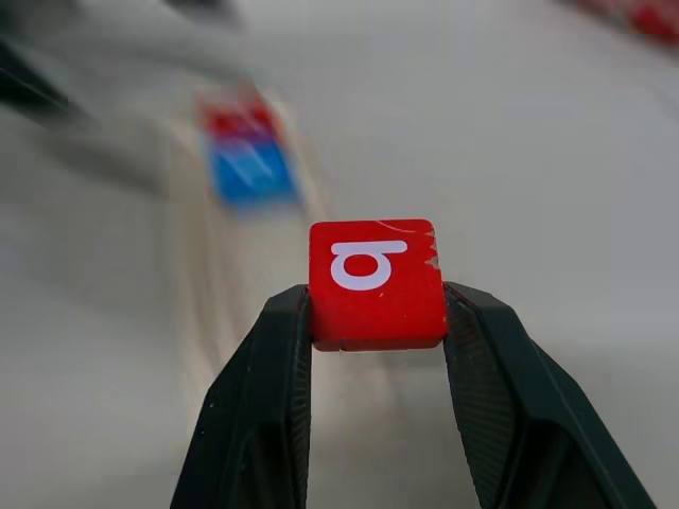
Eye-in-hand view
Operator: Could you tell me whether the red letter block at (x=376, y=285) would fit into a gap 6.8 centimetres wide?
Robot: yep
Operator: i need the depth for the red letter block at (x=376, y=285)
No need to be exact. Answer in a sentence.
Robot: It's 9 centimetres away.
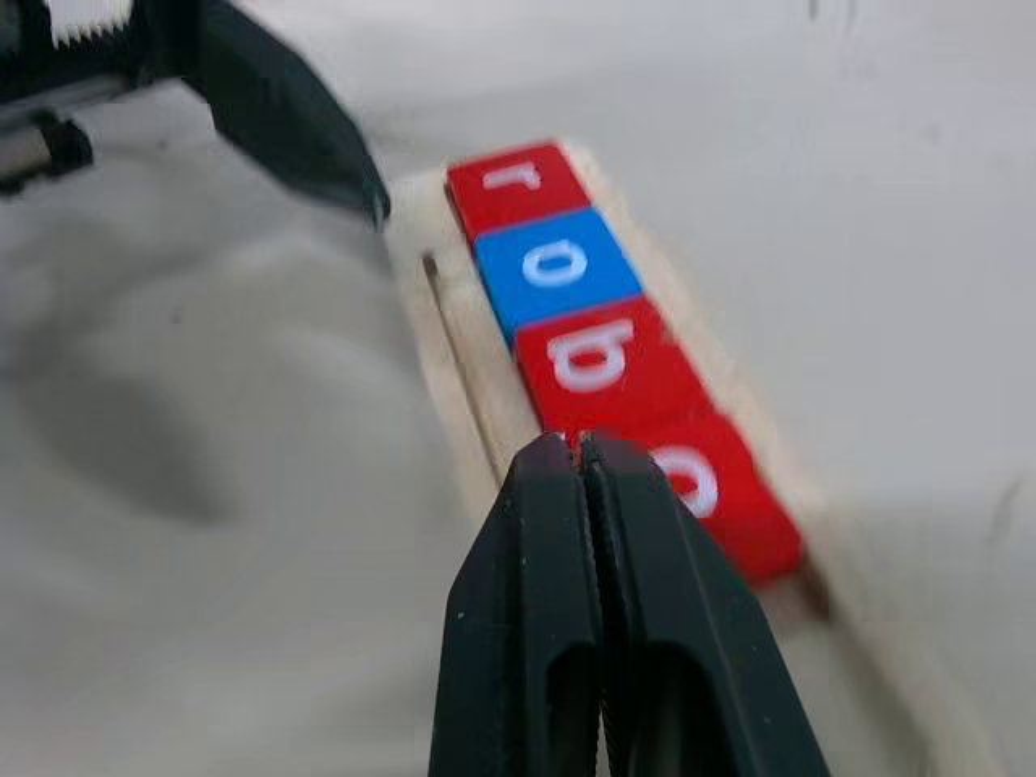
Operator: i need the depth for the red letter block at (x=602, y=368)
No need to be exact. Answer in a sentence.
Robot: It's 13 centimetres away.
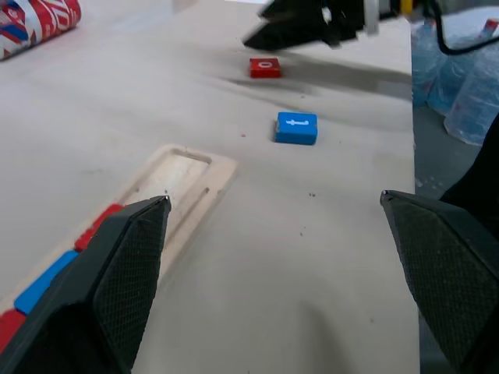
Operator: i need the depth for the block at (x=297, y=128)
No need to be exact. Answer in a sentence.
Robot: It's 23 centimetres away.
